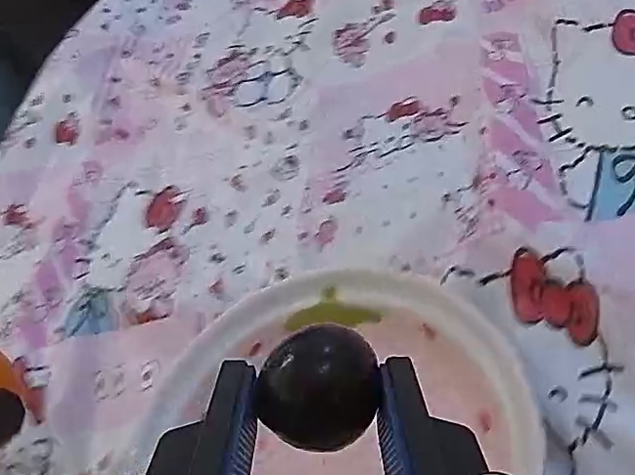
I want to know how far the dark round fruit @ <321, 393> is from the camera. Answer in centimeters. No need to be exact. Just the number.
11
